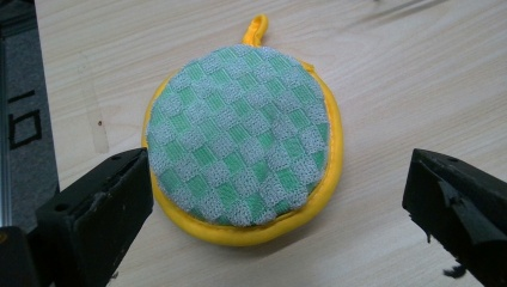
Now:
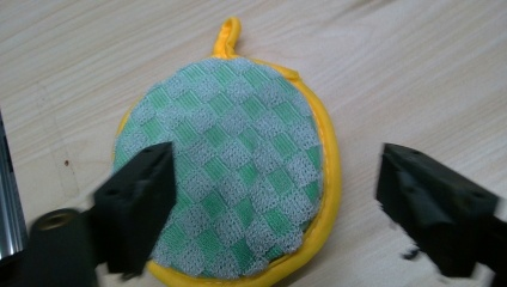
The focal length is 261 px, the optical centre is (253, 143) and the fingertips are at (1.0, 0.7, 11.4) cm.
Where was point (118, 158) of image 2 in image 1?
[155, 117]
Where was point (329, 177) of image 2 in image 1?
[333, 153]
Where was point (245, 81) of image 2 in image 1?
[270, 66]
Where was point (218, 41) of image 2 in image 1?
[247, 33]
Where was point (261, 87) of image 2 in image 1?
[283, 72]
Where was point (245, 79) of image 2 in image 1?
[270, 64]
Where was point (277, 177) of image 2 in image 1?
[291, 144]
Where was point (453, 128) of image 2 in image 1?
[442, 128]
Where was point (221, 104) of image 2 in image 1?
[248, 82]
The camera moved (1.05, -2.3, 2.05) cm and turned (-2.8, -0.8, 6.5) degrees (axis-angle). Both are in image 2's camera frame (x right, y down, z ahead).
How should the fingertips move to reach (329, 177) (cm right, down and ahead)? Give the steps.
Match in image 1: (333, 153)
Lens distortion: small
Corrected for the turn = (333, 153) rotated by (2.8, 0.8, -6.5) degrees = (337, 131)
Shift in y = 131 - 177 = -46 px
Pixels from centre = 131 - 143 = -12 px
Depth = (focal length * move down - pixels from centre * move ahead) / shift = (261 * (-2.3) - (-12) * 2.05) / (-46) = (-600.3 - (-24.6)) / (-46) = -575.7 / (-46) = 12.5 cm
Right of the camera = (x - centre x) * depth / focal length = (329 - 253) * 12.5 / 261 = 3.6 cm
Down from the camera = (y - centre y) * depth / focal length = (177 - 143) * 12.5 / 261 = 1.6 cm
From the fingertips = (right, down, depth) - fingertips = (3.6, 1.6, 12.5) - (1.0, 0.7, 11.4) = (2.6, 0.9, 1.1) cm
Would the fingertips close on that exact spot? maybe
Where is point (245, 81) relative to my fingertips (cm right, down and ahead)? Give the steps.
Match in image 1: (270, 66)
Lens distortion: small
Corrected for the turn = (270, 66) rotated by (2.8, 0.8, -6.5) degrees = (264, 50)
Shift in y = 50 - 81 = -31 px
Pixels from centre = 50 - 143 = -93 px
Depth = (focal length * move down - pixels from centre * move ahead) / shift = (261 * (-2.3) - (-93) * 2.05) / (-31) = (-600.3 - (-190.65)) / (-31) = -409.65 / (-31) = 13.2 cm
Right of the camera = (x - centre x) * depth / focal length = (245 - 253) * 13.2 / 261 = -0.4 cm
Down from the camera = (y - centre y) * depth / focal length = (81 - 143) * 13.2 / 261 = -3.1 cm
From the fingertips = (right, down, depth) - fingertips = (-0.4, -3.1, 13.2) - (1.0, 0.7, 11.4) = (-1.4, -3.8, 1.8) cm
Would the fingertips close on that exact spot? no
